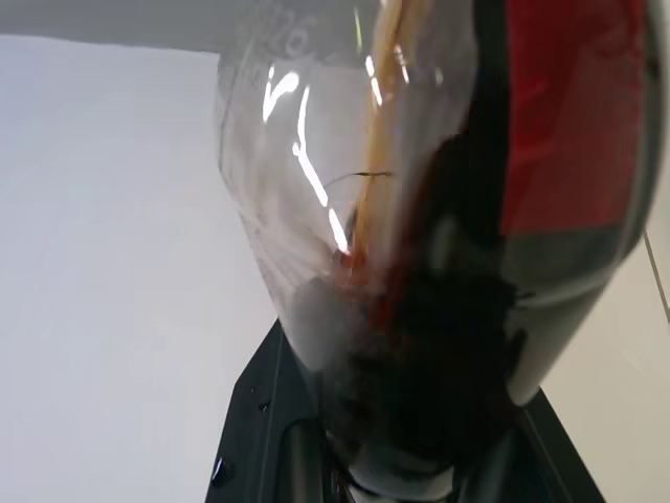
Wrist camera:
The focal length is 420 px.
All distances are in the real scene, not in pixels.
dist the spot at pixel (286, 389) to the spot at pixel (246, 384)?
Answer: 0.007 m.
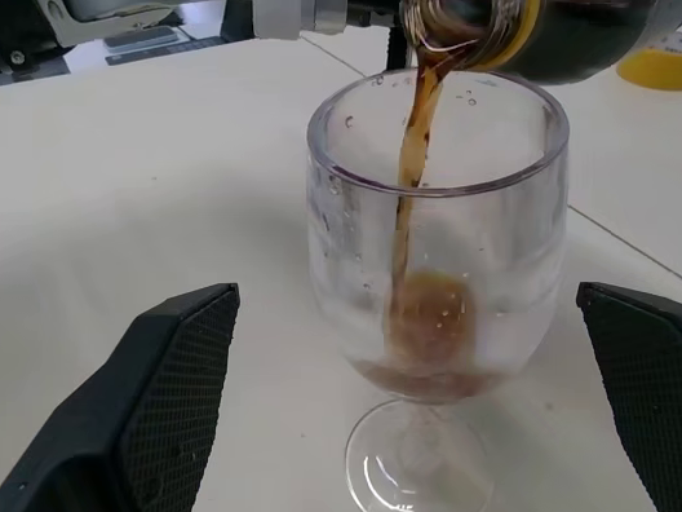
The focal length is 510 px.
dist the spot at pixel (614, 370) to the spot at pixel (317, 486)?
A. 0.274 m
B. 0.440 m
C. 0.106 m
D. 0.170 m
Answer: D
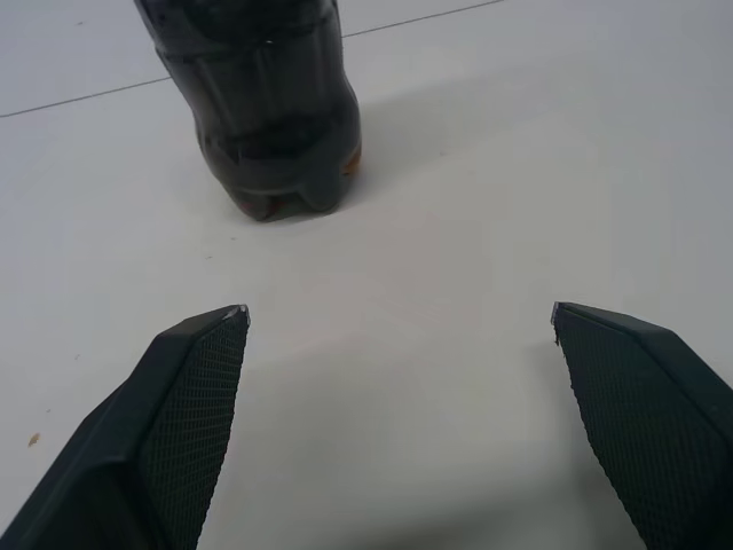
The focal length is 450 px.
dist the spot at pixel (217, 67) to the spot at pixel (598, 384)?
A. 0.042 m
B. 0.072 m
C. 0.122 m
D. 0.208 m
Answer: C
